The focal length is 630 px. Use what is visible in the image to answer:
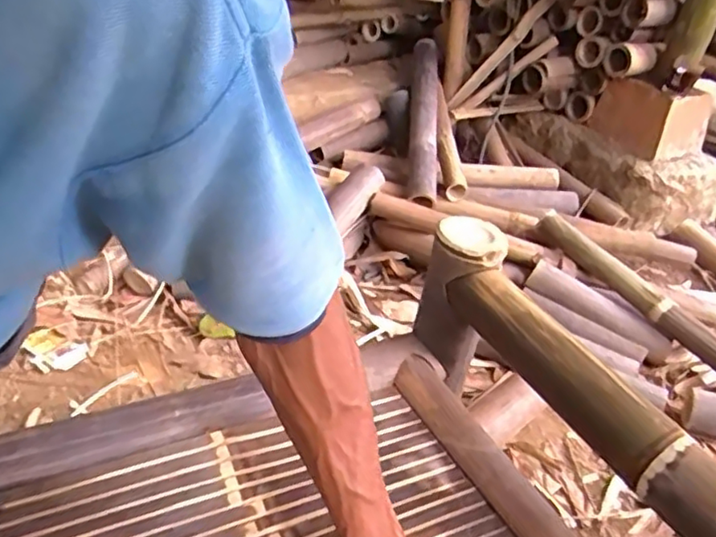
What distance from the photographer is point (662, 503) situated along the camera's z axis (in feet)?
1.534

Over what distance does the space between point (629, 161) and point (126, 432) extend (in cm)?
149.5

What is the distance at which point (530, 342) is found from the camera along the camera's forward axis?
22.26 inches

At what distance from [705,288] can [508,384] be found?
0.810 meters

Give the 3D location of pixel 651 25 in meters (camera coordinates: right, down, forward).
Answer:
(0.744, -0.616, 1.590)

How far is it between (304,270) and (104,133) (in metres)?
0.128

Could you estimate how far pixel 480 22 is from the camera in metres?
1.788

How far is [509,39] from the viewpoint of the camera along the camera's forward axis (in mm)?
1717

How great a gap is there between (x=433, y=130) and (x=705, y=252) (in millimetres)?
773

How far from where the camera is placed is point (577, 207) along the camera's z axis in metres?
1.635

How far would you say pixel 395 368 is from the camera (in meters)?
0.672

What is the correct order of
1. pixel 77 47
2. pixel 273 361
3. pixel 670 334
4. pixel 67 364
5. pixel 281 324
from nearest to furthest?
pixel 77 47
pixel 281 324
pixel 273 361
pixel 67 364
pixel 670 334

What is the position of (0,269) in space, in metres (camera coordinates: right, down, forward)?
(-0.147, 0.000, 0.257)

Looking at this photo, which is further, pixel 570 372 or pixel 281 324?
pixel 570 372

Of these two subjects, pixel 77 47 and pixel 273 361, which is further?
pixel 273 361

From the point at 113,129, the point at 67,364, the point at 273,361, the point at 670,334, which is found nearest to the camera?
the point at 113,129

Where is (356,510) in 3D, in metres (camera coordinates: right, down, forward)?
(-0.001, 0.167, 0.433)

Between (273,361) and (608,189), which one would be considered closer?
(273,361)

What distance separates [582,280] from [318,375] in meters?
1.115

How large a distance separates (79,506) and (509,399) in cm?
72.2

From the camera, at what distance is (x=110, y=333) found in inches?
46.65

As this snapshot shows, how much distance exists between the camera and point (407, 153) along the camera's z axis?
1.570m

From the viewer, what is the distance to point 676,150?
5.444 ft
